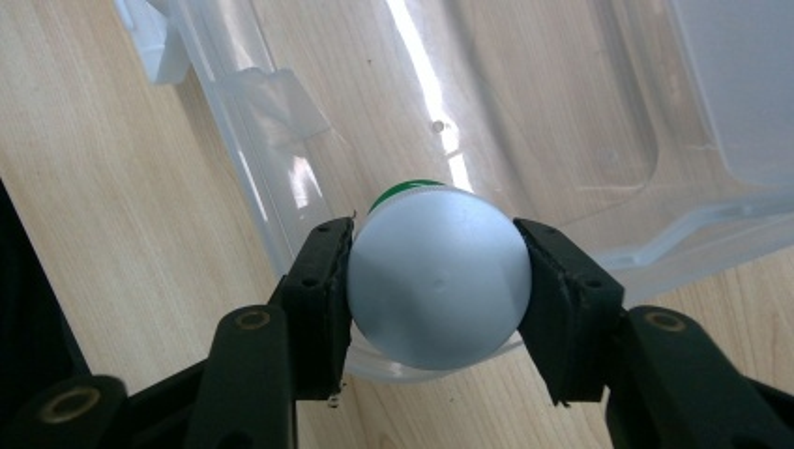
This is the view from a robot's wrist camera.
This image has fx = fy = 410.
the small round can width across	39 millimeters
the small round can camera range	84 millimeters
